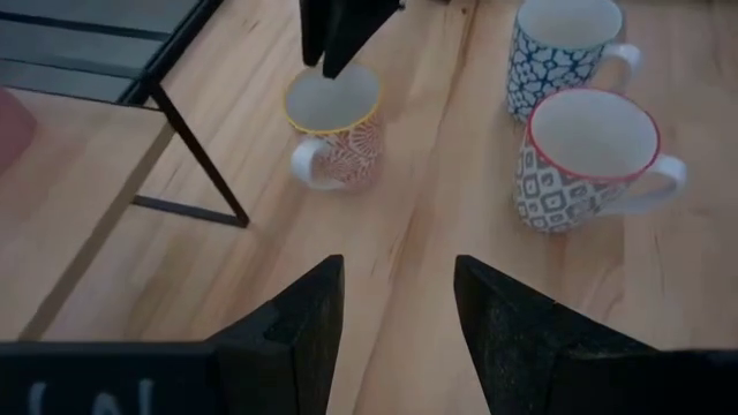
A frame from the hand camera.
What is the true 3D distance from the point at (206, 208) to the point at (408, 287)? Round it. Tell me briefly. Roughly 9 inches.
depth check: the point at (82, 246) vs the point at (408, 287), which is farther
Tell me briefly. I think the point at (408, 287).
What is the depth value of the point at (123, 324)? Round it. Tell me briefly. It's about 13 inches away.
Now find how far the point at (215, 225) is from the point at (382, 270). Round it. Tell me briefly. About 7 inches.
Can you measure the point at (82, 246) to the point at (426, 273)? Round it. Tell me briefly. They're about 10 inches apart.
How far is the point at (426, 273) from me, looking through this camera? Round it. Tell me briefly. 13 inches.
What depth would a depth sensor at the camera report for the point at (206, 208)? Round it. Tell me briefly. 16 inches from the camera.
